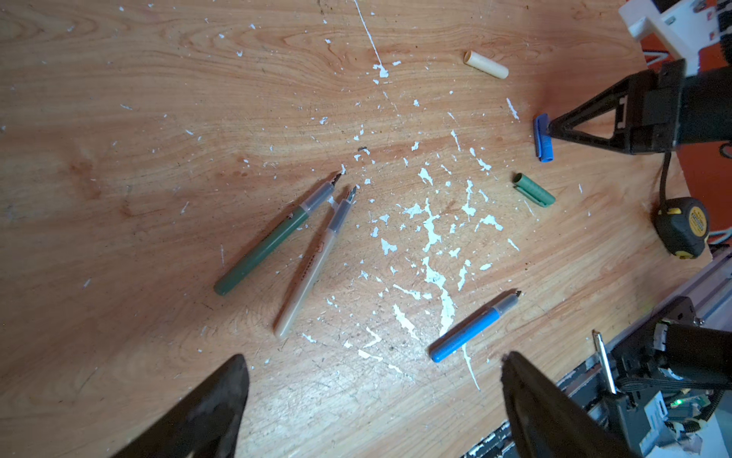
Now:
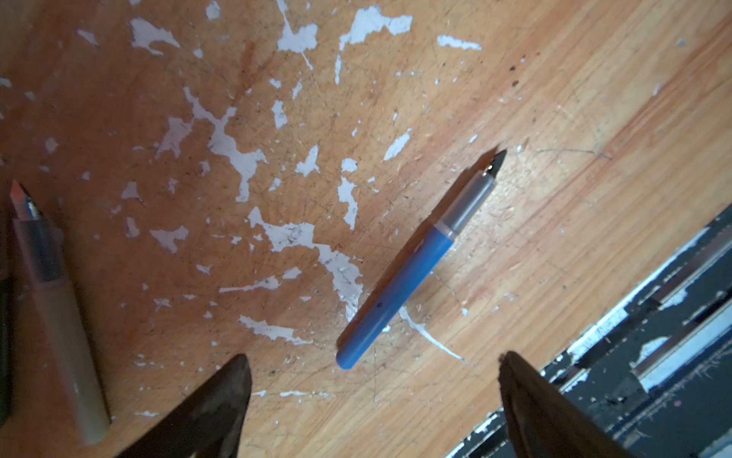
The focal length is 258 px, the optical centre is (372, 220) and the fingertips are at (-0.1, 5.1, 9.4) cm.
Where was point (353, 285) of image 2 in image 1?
[449, 318]
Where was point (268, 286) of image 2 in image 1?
[415, 296]
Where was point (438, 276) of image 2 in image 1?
[483, 334]
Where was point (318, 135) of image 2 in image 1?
[462, 244]
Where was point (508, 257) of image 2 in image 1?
[509, 341]
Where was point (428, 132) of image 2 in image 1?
[496, 268]
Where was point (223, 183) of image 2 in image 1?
[421, 239]
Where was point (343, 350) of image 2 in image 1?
[434, 352]
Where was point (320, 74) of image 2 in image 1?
[471, 225]
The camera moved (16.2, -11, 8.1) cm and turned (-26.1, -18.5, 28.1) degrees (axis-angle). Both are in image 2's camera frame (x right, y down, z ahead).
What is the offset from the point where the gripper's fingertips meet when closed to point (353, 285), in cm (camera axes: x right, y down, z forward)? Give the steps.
In image 1: (449, 318)
Lens distortion: small
Corrected for the turn = (449, 318) rotated by (26.1, 18.5, -28.1) degrees = (562, 129)
Parallax in x = 562 - 353 = 209 px
Pixels from centre = 562 - 372 = 190 px
Depth = (focal length * move right - pixels from centre * move ahead) / parallax = (258 * 16.2 - 190 * 8.1) / 209 = (4179.6 - 1539) / 209 = 2640.6 / 209 = 12.6 cm
Right of the camera ~ -0.9 cm
Down from the camera ~ 3.0 cm
Offset = (right, down, depth) - fingertips = (-0.9, 3.0, 12.6) - (-0.1, 5.1, 9.4) = (-0.8, -2.1, 3.2) cm
Between the fingers? no
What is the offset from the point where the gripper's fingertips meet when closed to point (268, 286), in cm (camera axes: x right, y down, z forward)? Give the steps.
In image 1: (415, 296)
Lens distortion: small
Corrected for the turn = (415, 296) rotated by (26.1, 18.5, -28.1) degrees = (512, 126)
Parallax in x = 512 - 268 = 244 px
Pixels from centre = 512 - 372 = 140 px
Depth = (focal length * move right - pixels from centre * move ahead) / parallax = (258 * 16.2 - 140 * 8.1) / 244 = (4179.6 - 1134) / 244 = 3045.6 / 244 = 12.5 cm
Right of the camera ~ -5.0 cm
Down from the camera ~ 3.0 cm
Offset = (right, down, depth) - fingertips = (-5.0, 3.0, 12.5) - (-0.1, 5.1, 9.4) = (-4.9, -2.1, 3.1) cm
Between the fingers? no
